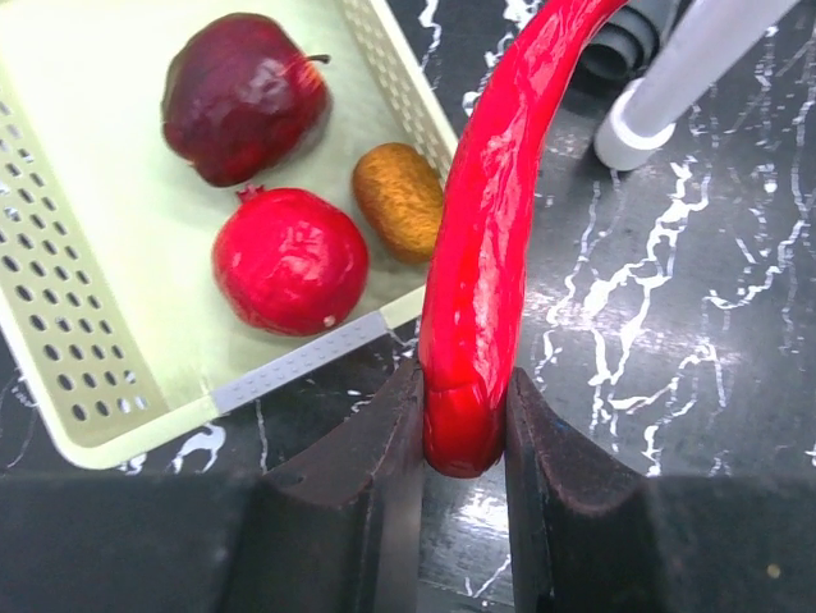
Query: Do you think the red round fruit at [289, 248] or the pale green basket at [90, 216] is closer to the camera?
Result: red round fruit
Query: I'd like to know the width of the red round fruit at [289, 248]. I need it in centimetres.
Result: 7.2
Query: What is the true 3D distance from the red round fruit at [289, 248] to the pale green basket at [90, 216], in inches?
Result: 5.8
